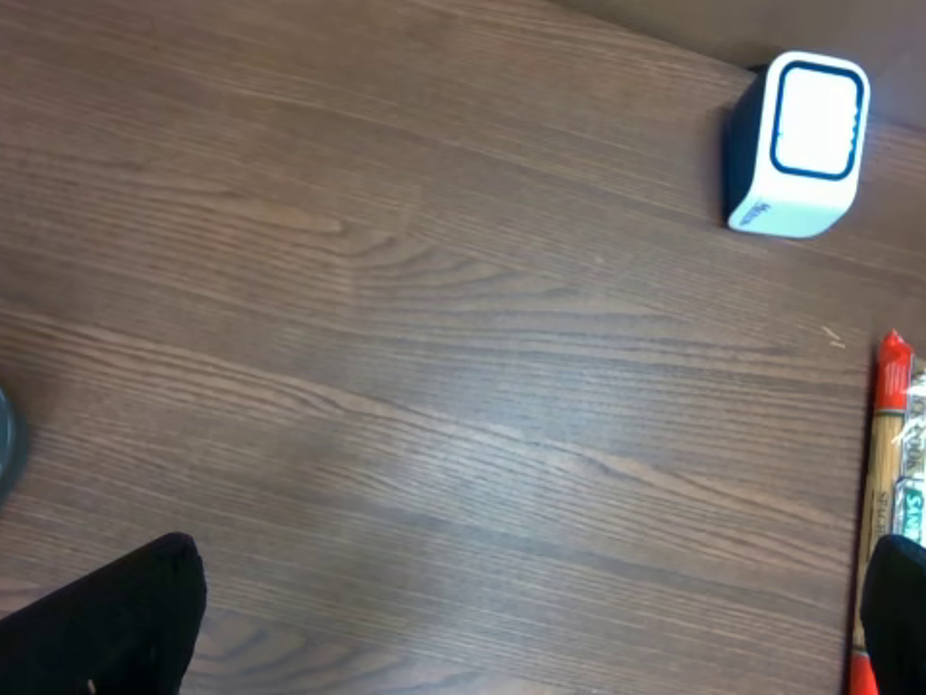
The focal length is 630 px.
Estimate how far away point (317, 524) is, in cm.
41.8
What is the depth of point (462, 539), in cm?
43.4
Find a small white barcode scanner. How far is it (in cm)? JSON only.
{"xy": [793, 143], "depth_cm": 47.7}
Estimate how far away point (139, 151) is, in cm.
45.0
